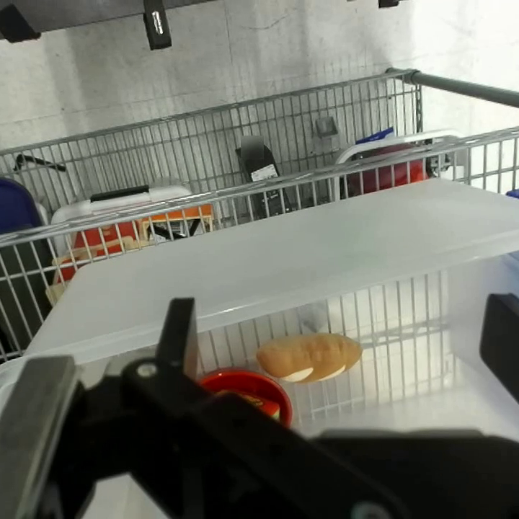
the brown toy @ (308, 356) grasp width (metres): 0.065
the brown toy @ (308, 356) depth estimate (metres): 0.701
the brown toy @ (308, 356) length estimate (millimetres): 139
